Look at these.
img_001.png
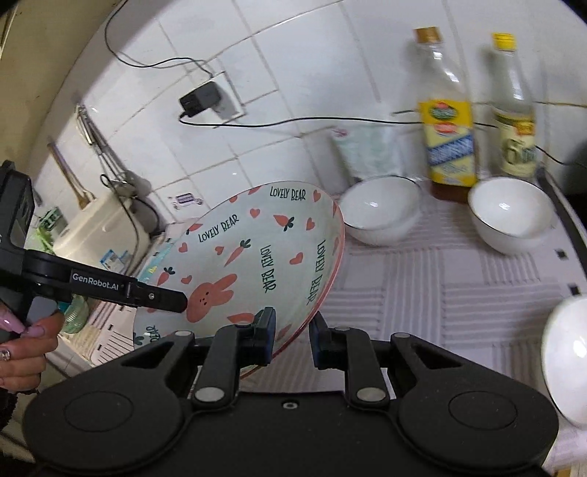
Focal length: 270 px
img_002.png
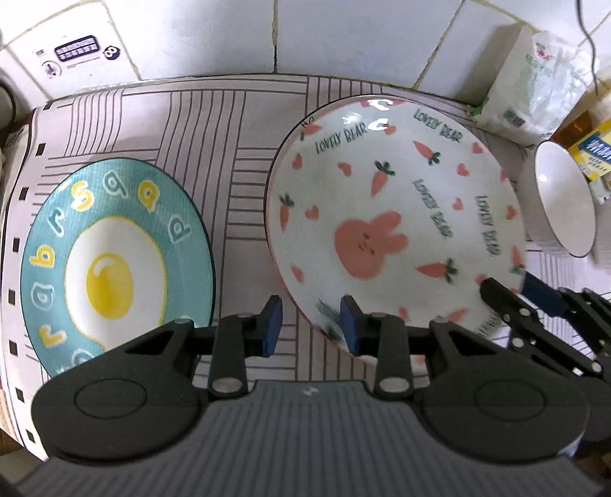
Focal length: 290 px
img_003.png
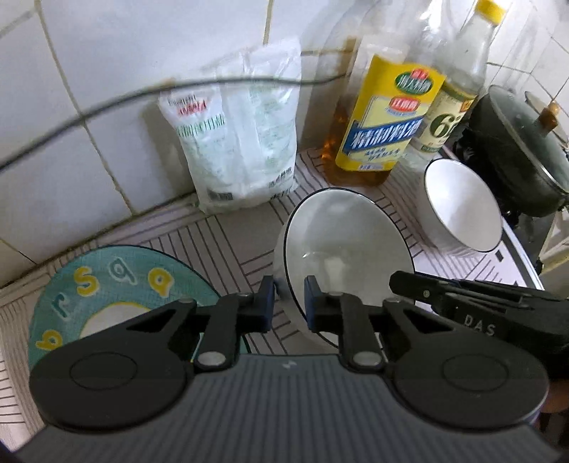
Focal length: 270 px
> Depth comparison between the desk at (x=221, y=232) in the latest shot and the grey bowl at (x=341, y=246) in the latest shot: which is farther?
The desk, it's more distant.
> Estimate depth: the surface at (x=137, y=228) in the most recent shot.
Somewhere near 24.4 centimeters.
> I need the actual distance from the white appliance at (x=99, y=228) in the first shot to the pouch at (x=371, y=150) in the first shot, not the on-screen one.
Roughly 62.6 centimeters.
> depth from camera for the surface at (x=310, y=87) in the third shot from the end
About 38.2 centimeters from the camera.
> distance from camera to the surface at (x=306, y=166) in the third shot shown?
Around 30.5 centimeters.
